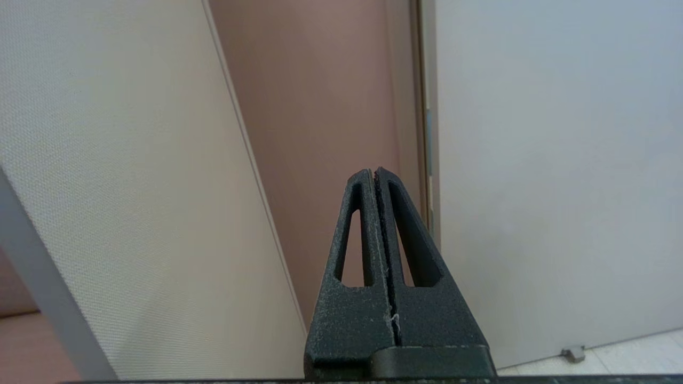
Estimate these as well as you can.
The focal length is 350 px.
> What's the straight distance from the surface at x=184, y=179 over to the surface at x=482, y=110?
43.3cm
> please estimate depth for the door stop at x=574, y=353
78.0cm
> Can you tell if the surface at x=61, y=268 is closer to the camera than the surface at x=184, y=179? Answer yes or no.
yes
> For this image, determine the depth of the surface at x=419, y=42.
49.9cm
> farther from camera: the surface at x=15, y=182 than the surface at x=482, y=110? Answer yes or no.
no
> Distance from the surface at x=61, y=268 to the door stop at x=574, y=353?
95.7cm
